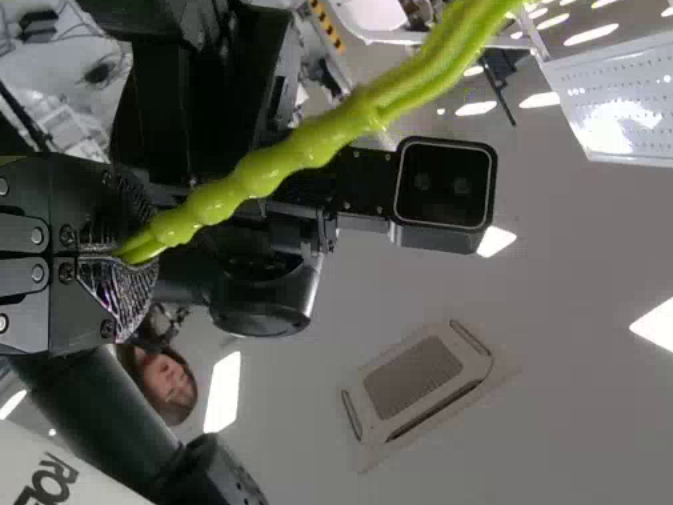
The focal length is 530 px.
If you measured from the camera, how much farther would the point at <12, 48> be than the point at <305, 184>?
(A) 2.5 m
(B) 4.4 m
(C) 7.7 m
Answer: A
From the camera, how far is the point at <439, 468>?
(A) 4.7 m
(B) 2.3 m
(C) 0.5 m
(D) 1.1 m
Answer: B
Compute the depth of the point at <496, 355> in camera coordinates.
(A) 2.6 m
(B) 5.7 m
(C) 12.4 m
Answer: A
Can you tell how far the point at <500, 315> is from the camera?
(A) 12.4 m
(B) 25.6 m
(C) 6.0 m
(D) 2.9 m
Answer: D
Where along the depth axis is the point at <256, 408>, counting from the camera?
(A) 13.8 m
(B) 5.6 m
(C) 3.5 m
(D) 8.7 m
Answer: C
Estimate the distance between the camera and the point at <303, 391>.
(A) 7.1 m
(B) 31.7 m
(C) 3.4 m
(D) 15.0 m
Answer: C
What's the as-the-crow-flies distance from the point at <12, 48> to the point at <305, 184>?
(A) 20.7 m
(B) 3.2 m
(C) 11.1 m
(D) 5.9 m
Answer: B
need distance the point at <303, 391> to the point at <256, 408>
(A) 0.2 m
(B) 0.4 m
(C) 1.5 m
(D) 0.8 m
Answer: B
